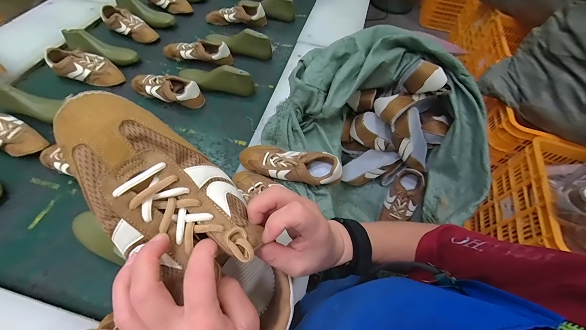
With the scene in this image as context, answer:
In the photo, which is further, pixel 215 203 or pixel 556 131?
pixel 556 131

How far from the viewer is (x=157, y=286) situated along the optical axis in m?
0.167

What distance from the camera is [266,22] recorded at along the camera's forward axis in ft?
3.719

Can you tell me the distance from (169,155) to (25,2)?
1.729 metres

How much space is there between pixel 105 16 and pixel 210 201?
1229 millimetres

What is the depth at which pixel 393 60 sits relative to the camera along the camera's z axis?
0.674 metres

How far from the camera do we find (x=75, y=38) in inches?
35.55

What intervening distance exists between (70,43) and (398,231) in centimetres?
124.3

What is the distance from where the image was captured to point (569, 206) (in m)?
0.645

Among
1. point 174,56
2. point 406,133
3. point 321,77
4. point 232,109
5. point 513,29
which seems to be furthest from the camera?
point 513,29

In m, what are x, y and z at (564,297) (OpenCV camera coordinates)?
(0.187, 0.091, 0.174)

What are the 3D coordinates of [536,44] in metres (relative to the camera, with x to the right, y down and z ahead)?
(0.870, -0.430, 0.901)

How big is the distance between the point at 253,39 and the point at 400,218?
0.835 m

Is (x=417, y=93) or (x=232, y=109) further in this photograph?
(x=232, y=109)

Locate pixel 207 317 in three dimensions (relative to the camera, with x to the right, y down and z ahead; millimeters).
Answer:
(-56, 99, 165)

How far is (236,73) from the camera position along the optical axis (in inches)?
32.35

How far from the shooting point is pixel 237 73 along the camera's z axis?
0.824m

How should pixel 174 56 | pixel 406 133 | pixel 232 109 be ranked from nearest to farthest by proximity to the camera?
pixel 406 133 → pixel 232 109 → pixel 174 56

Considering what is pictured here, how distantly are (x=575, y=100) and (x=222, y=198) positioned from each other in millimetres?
1118

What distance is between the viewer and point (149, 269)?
169 mm

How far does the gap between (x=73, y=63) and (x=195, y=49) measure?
39.7cm

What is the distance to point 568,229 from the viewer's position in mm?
645

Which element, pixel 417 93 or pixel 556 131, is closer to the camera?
pixel 417 93
